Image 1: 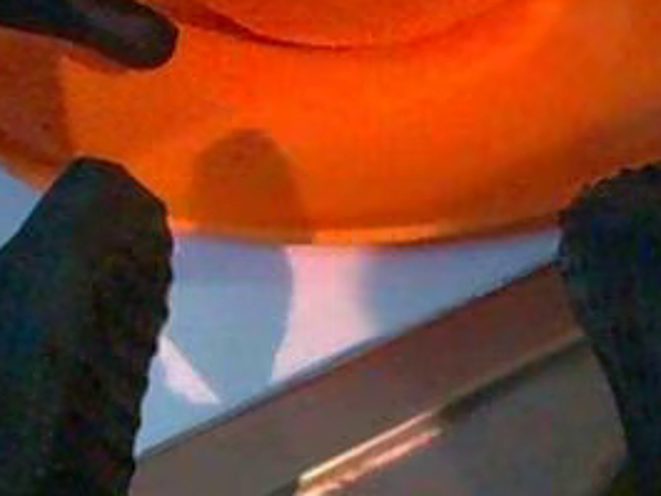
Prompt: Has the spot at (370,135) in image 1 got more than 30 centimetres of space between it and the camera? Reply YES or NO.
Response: NO

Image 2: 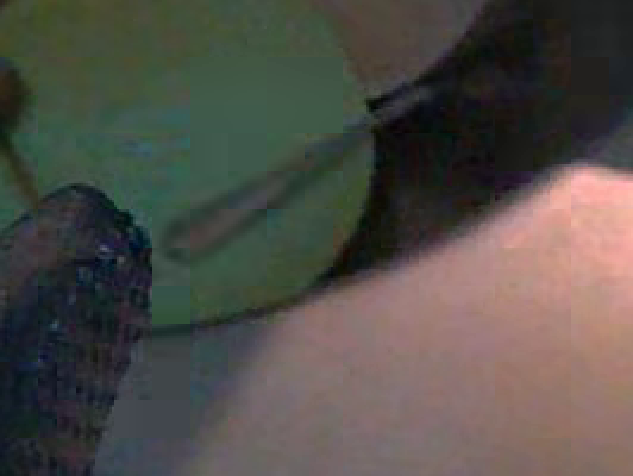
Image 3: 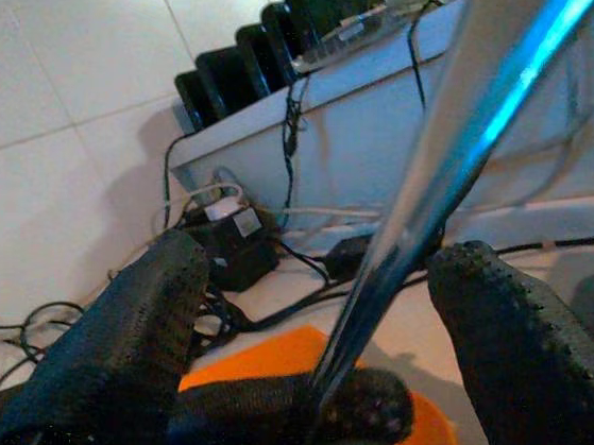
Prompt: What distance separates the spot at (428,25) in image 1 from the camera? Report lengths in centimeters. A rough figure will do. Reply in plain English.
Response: The camera is 23 centimetres from the spot at (428,25) in image 1.

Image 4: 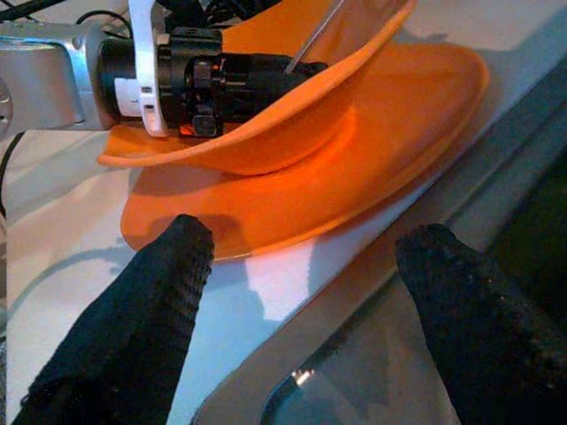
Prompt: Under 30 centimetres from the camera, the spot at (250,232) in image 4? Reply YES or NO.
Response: YES

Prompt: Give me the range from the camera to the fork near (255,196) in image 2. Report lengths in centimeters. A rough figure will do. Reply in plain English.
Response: It's about 37 centimetres away.

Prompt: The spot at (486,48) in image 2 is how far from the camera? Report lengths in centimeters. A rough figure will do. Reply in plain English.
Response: It's 37 centimetres away.

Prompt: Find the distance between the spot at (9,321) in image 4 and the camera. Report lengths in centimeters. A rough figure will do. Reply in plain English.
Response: The camera is 24 centimetres from the spot at (9,321) in image 4.

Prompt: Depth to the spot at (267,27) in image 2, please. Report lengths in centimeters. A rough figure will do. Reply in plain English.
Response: Roughly 40 centimetres.

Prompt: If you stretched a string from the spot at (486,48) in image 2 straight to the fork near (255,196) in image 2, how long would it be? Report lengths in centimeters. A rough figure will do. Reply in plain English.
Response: My estimate is 11 centimetres.

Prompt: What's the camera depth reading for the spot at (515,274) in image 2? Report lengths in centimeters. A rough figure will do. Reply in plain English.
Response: Maybe 14 centimetres.

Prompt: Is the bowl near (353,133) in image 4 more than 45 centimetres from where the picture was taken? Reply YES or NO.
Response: NO

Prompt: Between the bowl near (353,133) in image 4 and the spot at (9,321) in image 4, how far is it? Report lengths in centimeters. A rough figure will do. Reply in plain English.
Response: About 26 centimetres, straight-line.

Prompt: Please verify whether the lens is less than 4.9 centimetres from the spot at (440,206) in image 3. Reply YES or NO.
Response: NO

